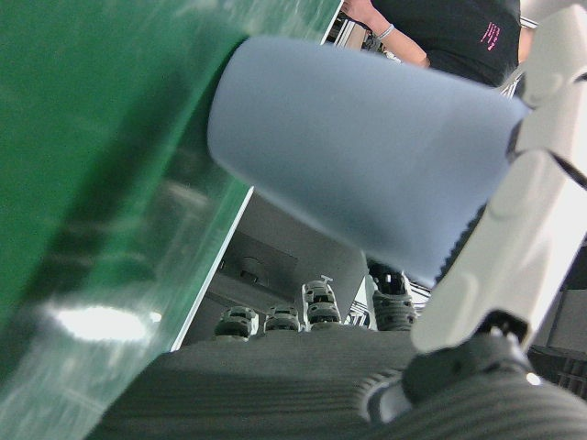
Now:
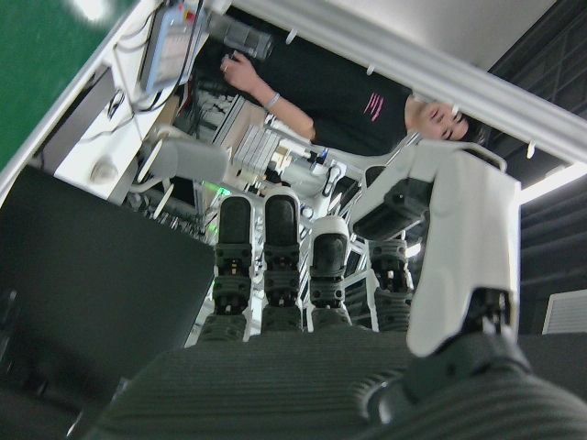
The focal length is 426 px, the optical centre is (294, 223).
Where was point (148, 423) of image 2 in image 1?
on the gripper
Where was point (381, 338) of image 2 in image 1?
on the gripper
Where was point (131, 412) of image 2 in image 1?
on the gripper
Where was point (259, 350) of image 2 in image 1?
on the gripper
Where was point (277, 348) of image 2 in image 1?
on the gripper
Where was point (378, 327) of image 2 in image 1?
on the gripper
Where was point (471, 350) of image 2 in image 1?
on the gripper
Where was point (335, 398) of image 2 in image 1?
on the gripper
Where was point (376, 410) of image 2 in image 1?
on the gripper
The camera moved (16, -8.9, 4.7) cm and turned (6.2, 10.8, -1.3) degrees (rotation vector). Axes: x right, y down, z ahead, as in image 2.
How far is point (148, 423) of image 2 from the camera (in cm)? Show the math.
Same point in image 1: it moves with the camera, so can't triangulate
Estimated depth ≈ 8.0 cm
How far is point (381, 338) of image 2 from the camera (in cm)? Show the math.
Same point in image 1: it moves with the camera, so can't triangulate
Estimated depth ≈ 10.5 cm
